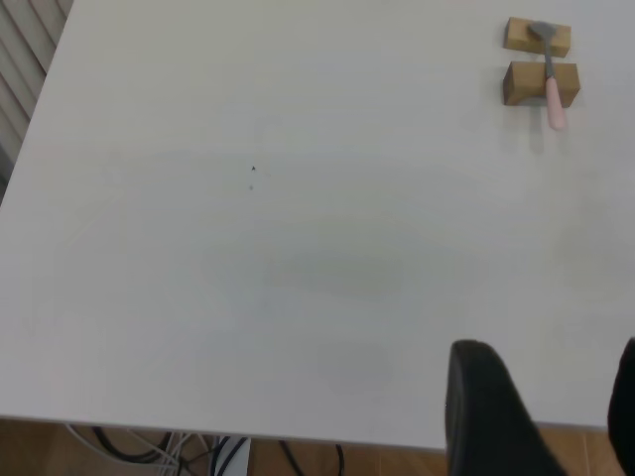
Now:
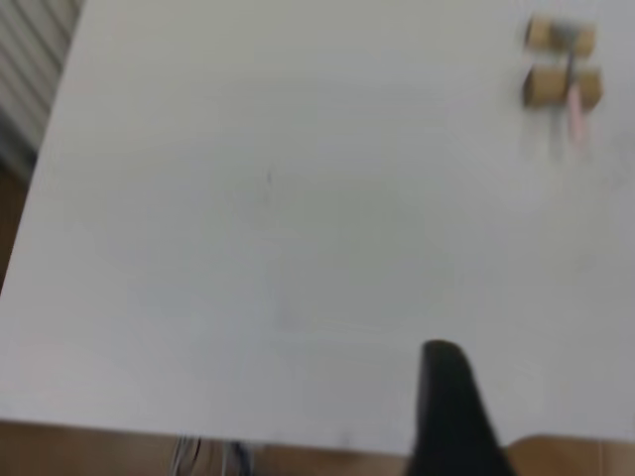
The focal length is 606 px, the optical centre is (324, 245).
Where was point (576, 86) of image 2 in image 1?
[554, 79]
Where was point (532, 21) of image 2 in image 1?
[510, 23]
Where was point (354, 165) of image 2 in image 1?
[337, 158]
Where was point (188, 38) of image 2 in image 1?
[172, 41]
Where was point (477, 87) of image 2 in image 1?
[458, 85]
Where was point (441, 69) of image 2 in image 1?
[421, 69]
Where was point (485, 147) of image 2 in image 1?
[467, 140]
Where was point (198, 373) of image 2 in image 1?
[177, 363]
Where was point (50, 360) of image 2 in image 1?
[20, 352]
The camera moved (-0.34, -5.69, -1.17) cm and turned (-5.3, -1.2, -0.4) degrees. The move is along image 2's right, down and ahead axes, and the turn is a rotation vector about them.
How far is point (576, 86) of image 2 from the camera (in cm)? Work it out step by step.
Same point in image 1: (554, 79)
Lens distortion: small
With the camera's turn undone = (554, 79) rotated by (5.3, 1.2, 0.4) degrees = (577, 17)
Disparity in y = 17 − 86 = -69 px
Pixels from centre = 17 − 245 = -228 px
Depth = (focal length × move down − pixels from centre × move ahead) / disparity = (606 × (-5.69) − (-228) × (-1.17)) / (-69) = (-3448.14 − 266.76) / (-69) = -3714.9 / (-69) = 53.8 cm
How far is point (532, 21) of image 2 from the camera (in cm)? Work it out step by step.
Same point in image 1: (510, 23)
Lens distortion: small
With the camera's turn undone = (510, 23) rotated by (5.3, 1.2, 0.4) degrees = (534, -43)
Disparity in y = -43 − 21 = -64 px
Pixels from centre = -43 − 245 = -288 px
Depth = (focal length × move down − pixels from centre × move ahead) / disparity = (606 × (-5.69) − (-288) × (-1.17)) / (-64) = (-3448.14 − 336.96) / (-64) = -3785.1 / (-64) = 59.1 cm
